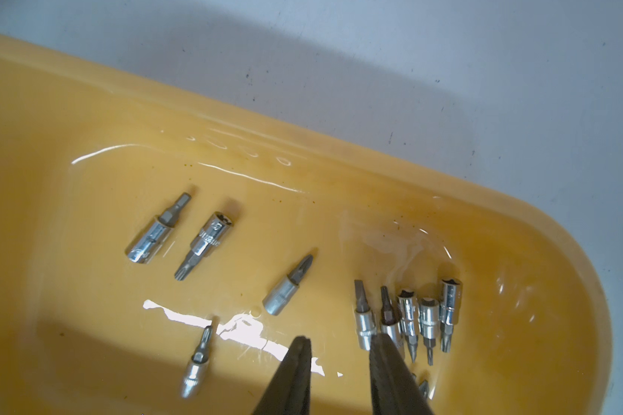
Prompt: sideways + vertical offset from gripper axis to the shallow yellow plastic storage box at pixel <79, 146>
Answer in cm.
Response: Left: 12.5cm; up: 5.3cm.

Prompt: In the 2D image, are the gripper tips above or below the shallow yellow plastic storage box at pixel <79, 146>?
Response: Below.

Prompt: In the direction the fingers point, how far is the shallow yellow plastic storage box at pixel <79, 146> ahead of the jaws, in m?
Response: 0.061m.

